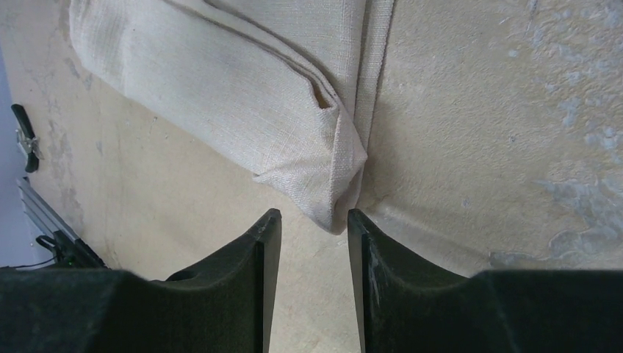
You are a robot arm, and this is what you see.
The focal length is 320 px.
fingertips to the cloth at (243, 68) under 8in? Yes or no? Yes
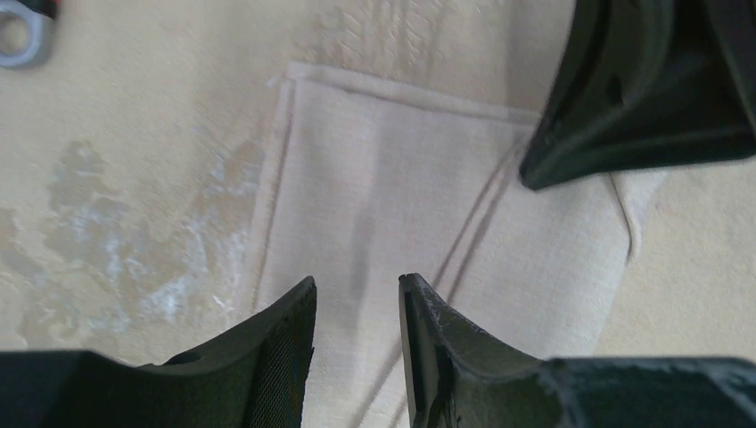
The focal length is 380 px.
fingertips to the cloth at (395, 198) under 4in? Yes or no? Yes
